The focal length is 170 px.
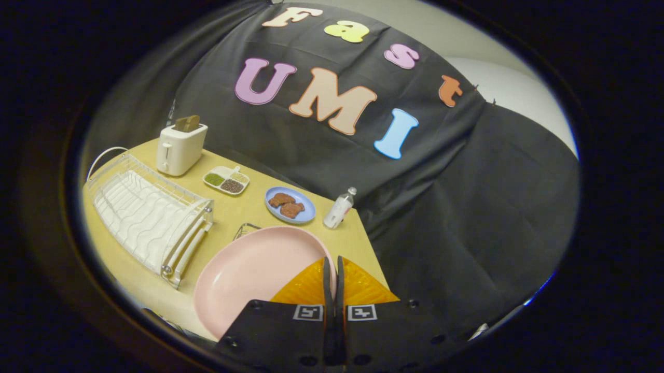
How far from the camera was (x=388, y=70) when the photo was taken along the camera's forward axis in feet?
2.03

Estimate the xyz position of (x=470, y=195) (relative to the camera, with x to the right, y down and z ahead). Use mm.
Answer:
(709, 11, 686)

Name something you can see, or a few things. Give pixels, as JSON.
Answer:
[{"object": "round pink plate", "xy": [248, 274]}]

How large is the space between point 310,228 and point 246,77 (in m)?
0.90

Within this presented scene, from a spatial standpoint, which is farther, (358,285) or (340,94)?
(340,94)

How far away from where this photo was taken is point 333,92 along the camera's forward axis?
2.215 ft

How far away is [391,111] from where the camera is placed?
2.431 ft

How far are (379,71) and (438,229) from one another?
39.62 inches

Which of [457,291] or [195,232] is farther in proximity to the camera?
[457,291]

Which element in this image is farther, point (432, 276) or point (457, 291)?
point (432, 276)

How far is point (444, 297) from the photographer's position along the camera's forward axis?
53.2cm

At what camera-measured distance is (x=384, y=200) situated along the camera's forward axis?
3.230 feet

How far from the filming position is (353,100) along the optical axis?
70.5cm

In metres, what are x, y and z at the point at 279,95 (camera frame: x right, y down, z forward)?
(-0.267, -0.538, 0.656)

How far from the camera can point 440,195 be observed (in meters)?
0.86

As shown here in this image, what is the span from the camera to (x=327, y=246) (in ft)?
1.84

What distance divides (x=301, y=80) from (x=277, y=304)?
89.6cm

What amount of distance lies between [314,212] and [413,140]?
0.69m
